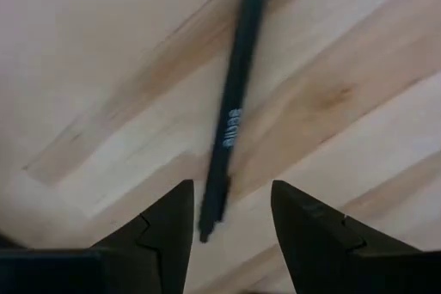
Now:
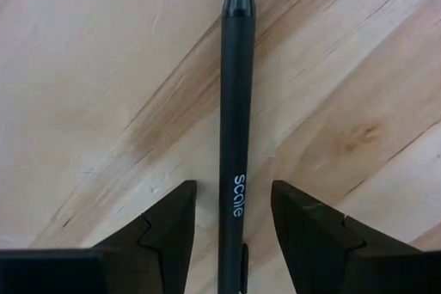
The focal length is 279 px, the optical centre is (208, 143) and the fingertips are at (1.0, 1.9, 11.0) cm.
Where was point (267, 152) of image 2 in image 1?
[260, 96]
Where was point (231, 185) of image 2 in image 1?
[225, 117]
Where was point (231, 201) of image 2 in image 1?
[224, 132]
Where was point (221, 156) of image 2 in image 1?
[223, 95]
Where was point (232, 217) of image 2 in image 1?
[222, 146]
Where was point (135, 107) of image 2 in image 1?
[151, 44]
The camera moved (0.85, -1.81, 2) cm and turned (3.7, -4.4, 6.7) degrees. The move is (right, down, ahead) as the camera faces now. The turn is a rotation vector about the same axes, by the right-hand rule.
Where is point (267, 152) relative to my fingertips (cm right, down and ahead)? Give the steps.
In image 1: (260, 96)
Lens distortion: small
With the camera's turn undone = (260, 96) rotated by (-3.7, 4.4, -6.7) degrees = (277, 107)
Parallax in y = 107 - 152 = -45 px
Pixels from centre = 107 - 143 = -36 px
Depth = (focal length × move down - pixels from centre × move ahead) / parallax = (279 × (-1.81) - (-36) × 2) / (-45) = (-504.99 - (-72)) / (-45) = -432.99 / (-45) = 9.6 cm
Right of the camera = (x - centre x) × depth / focal length = (267 - 208) × 9.6 / 279 = 2.0 cm
Down from the camera = (y - centre y) × depth / focal length = (152 - 143) × 9.6 / 279 = 0.3 cm
Offset = (right, down, depth) - fingertips = (2.0, 0.3, 9.6) - (1.0, 1.9, 11.0) = (1.0, -1.6, -1.4) cm
Between the fingers? no
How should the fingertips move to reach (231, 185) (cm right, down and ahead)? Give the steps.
In image 1: (225, 117)
Lens distortion: small
With the camera's turn undone = (225, 117) rotated by (-3.7, 4.4, -6.7) degrees = (244, 132)
Parallax in y = 132 - 185 = -53 px
Pixels from centre = 132 - 143 = -11 px
Depth = (focal length × move down - pixels from centre × move ahead) / parallax = (279 × (-1.81) - (-11) × 2) / (-53) = (-504.99 - (-22)) / (-53) = -482.99 / (-53) = 9.1 cm
Right of the camera = (x - centre x) × depth / focal length = (231 - 208) × 9.1 / 279 = 0.8 cm
Down from the camera = (y - centre y) × depth / focal length = (185 - 143) × 9.1 / 279 = 1.4 cm
Offset = (right, down, depth) - fingertips = (0.8, 1.4, 9.1) - (1.0, 1.9, 11.0) = (-0.2, -0.5, -1.9) cm
Between the fingers? maybe
